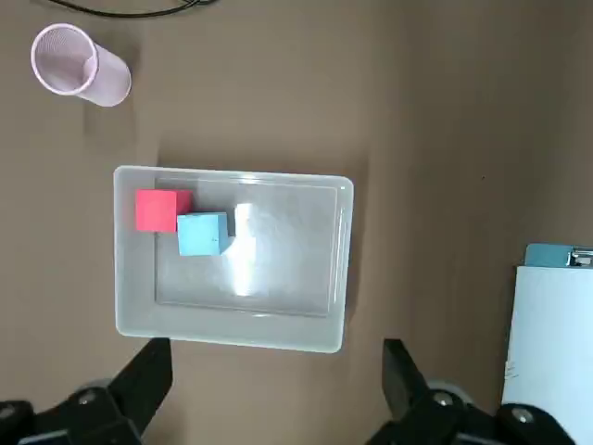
Please give the horizontal and the vertical move that line up the jaws with the red cube at 158,210. Roughly is fine. left: 20 cm and up: 3 cm
The light-blue cube at 203,234 - right of the hand or not? no
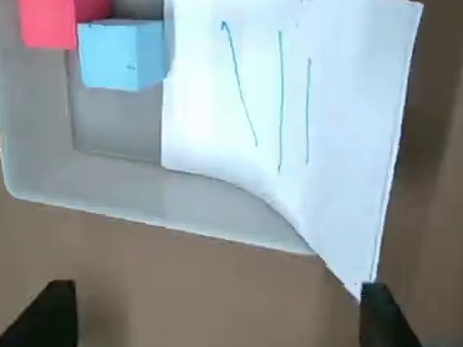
Please give the horizontal and the vertical move that line up the jaws with the plastic bin at 35,127. Roughly is fine. left: 22 cm and up: 1 cm
